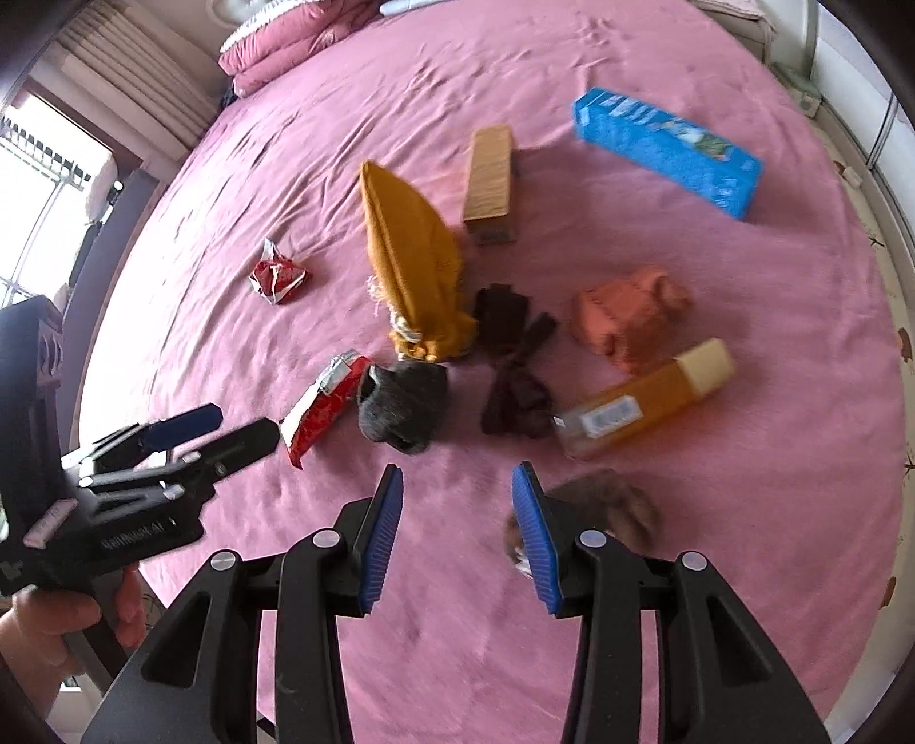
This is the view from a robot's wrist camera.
Prompt: What's the minimum gripper opening that fits around the grey rolled sock (millimeters)? Tell me briefly.
Response: The grey rolled sock is approximately 58 mm in width.

